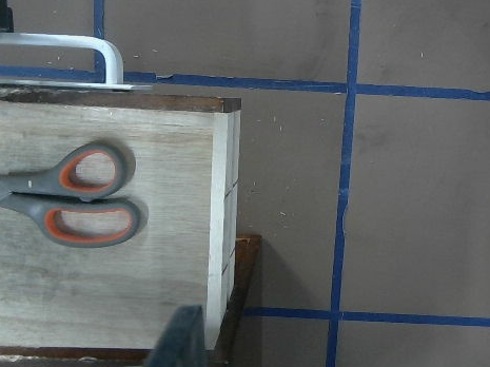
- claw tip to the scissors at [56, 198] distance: 0.282m
